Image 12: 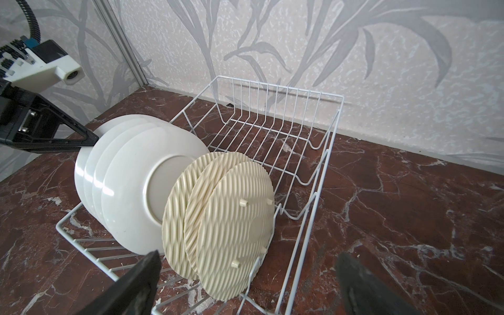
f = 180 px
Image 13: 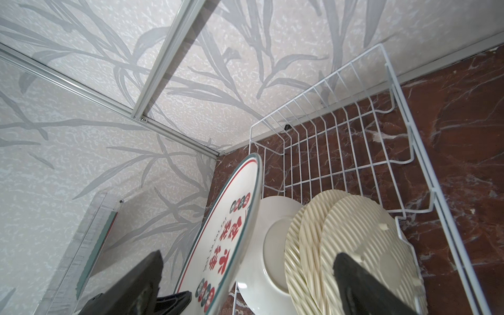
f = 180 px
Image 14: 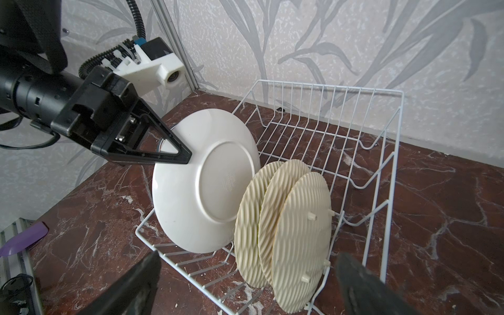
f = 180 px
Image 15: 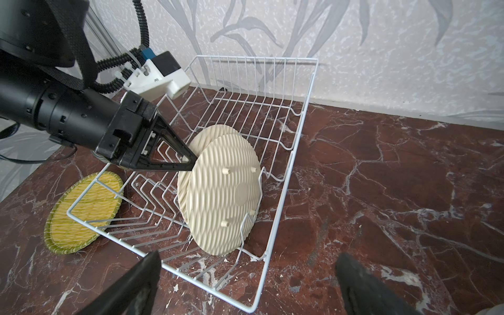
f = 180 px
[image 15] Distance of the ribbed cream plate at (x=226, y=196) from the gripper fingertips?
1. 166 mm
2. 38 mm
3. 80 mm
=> 1
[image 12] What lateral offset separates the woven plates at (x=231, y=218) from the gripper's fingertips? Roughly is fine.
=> Left: 19 mm.
